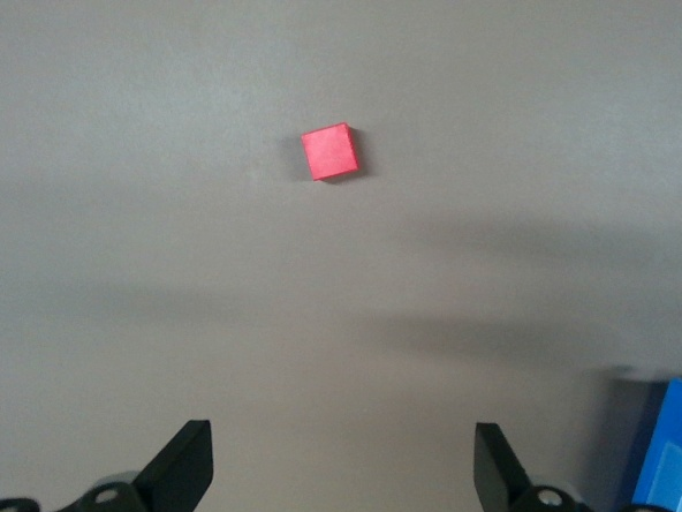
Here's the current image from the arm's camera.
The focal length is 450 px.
Query: How far away along the pointing direction is the red cube at (328, 147) from the gripper fingertips? Answer in centimeters.
Result: 15
Query: How far do I need to slide sideways to line up with the red cube at (328, 147)? Answer in centimeters.
Result: left: 2
Query: Which vertical adjustment, up or down in the camera picture, aims the jaws straight at the red cube at (328, 147)?
Result: up
